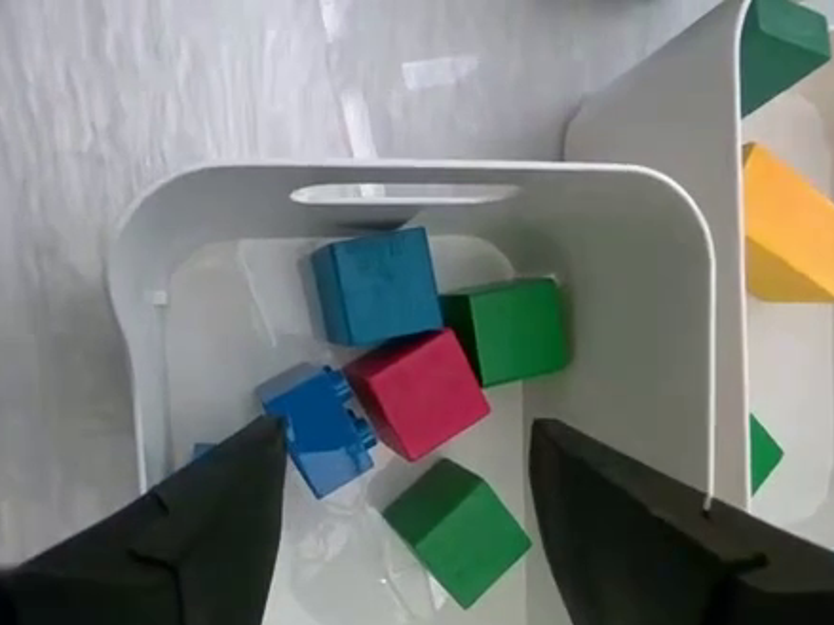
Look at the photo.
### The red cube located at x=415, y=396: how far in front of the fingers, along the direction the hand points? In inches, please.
Around 2.7 inches.

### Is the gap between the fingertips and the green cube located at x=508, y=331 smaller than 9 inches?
Yes.

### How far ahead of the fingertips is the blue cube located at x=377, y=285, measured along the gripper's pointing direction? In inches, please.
Around 3.1 inches.

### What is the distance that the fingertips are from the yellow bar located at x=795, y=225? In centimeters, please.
Around 19.0 centimeters.

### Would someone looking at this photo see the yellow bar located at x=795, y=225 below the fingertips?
No.

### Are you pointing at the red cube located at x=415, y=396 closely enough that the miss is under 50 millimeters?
Yes.

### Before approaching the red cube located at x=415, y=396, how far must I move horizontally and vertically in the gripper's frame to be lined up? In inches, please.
Right 0.3 inches / down 0.9 inches.

